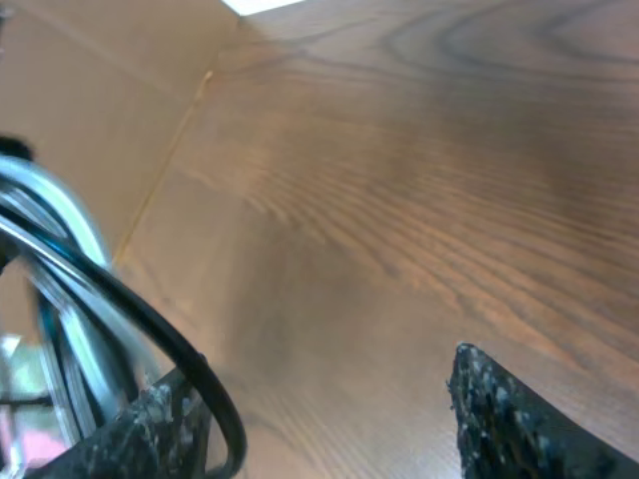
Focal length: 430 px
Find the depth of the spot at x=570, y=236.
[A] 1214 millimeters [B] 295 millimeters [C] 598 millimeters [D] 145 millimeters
[B] 295 millimeters
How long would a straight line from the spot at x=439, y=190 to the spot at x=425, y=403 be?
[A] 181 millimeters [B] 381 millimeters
[A] 181 millimeters
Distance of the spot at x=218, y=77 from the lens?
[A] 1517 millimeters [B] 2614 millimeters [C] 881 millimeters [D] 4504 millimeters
[C] 881 millimeters
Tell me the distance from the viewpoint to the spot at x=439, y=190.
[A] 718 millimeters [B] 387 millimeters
[B] 387 millimeters
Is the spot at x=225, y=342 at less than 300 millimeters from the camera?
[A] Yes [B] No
[B] No
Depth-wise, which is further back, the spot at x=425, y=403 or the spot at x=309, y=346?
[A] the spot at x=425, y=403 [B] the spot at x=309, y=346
[B] the spot at x=309, y=346
